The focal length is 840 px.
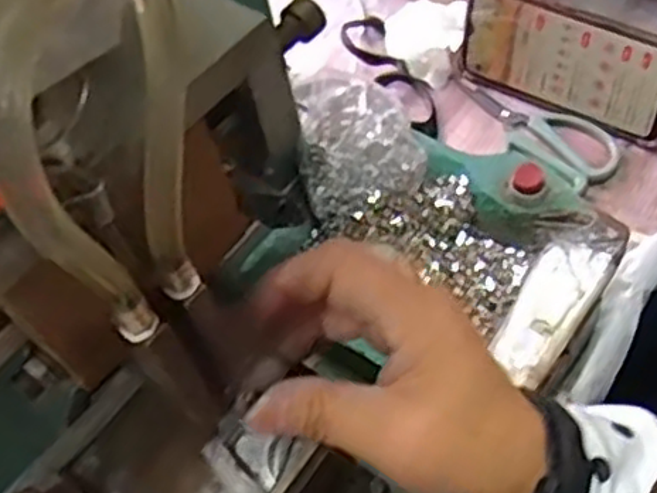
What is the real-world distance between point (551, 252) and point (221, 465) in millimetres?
249

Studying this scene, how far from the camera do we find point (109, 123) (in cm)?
20.1

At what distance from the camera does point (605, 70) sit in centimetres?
57.6

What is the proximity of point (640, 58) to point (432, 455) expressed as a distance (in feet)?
1.27

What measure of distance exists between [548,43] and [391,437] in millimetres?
401

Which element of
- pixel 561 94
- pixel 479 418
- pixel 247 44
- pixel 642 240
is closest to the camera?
pixel 247 44

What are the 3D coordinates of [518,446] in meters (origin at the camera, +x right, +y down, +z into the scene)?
(0.065, 0.068, 0.279)

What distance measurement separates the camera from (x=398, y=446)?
279 mm

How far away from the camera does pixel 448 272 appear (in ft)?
1.58

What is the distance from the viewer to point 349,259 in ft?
0.92

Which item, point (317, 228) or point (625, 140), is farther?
point (625, 140)

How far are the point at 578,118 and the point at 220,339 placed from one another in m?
0.41

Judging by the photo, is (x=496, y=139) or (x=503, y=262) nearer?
(x=503, y=262)

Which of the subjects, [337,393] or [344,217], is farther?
[344,217]

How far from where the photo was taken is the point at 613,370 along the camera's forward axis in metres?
0.51

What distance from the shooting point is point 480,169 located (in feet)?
1.68

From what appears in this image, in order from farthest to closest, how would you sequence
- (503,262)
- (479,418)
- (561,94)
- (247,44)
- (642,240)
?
(561,94) > (642,240) > (503,262) > (479,418) > (247,44)

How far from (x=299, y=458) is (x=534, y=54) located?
1.333 feet

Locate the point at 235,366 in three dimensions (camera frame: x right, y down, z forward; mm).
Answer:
(-30, 40, 290)

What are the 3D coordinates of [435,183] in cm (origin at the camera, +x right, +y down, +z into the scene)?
(6.7, -3.9, 51.5)

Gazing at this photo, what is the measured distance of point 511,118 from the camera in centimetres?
62.3

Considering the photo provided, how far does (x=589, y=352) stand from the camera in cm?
50.0
